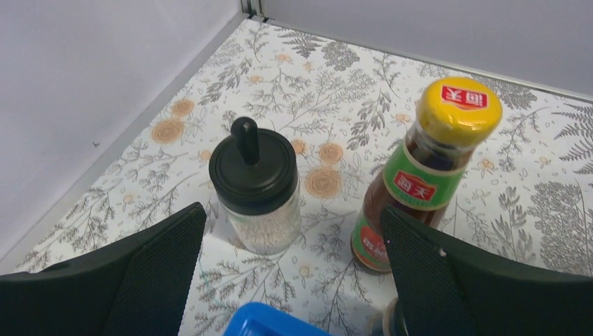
Query: The yellow cap or the blue tray, farther from camera? Return JSON.
Result: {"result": "blue tray"}
Query: How wide is the black domed lid from the gripper's point of view? Answer in cm. Return JSON.
Result: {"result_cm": 6.2}
Query: What is the depth value of the black domed lid? Answer in cm. Return JSON.
Result: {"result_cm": 20.2}
